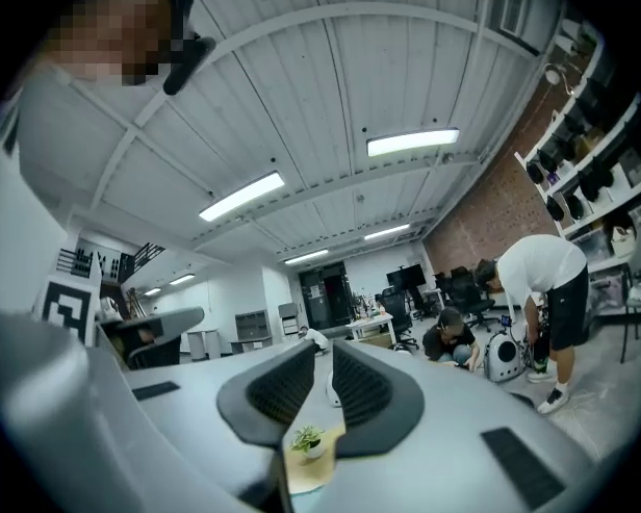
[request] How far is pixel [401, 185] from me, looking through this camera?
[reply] Somewhere near 9.0 ft.
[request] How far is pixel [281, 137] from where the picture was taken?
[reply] Somewhere near 5.0 ft.
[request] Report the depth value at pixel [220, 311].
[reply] It's 11.9 ft away.
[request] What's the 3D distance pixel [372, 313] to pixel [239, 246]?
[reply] 10.8 ft
